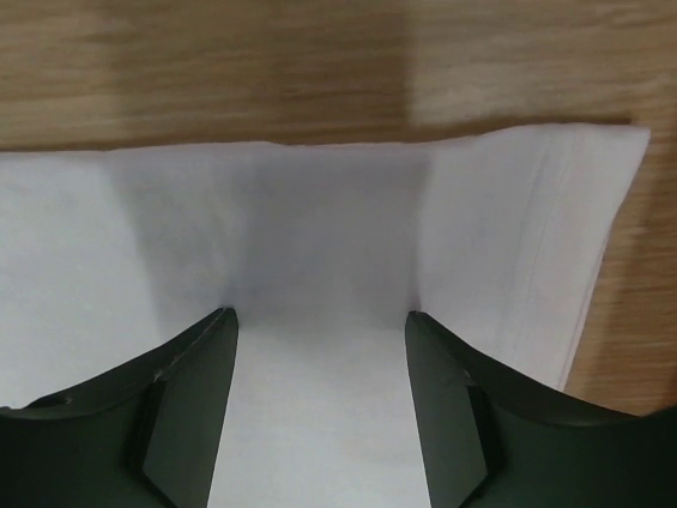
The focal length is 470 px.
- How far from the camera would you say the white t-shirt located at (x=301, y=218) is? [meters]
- 0.136 m.
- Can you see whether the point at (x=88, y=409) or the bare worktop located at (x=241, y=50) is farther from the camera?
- The bare worktop located at (x=241, y=50).
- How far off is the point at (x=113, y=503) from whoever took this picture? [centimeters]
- 6.7 cm.
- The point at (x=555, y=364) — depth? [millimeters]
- 161 mm.
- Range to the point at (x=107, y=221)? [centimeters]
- 13.4 cm.
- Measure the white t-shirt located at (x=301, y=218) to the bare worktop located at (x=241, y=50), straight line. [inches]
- 1.8 in.
